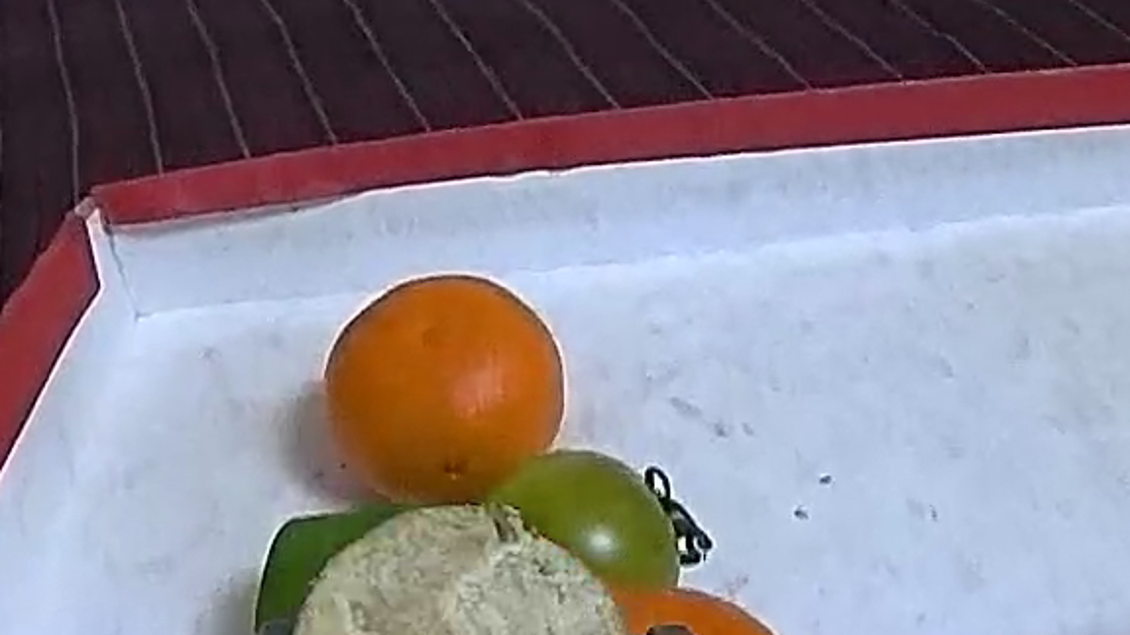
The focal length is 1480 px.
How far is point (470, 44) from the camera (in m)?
0.444
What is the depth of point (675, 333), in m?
0.304
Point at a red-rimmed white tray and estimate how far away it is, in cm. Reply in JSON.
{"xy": [942, 350], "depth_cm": 28.5}
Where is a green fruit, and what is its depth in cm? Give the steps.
Location: (561, 484)
Edge pixels: (527, 462), (679, 567)
Apparent size = √((679 - 527)² + (567 - 462)²) = 185 px
True size ≈ 2.9 cm
Depth = focal length · true size / apparent size = 1480 · 2.9 / 185 = 23.2 cm
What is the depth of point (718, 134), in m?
0.315
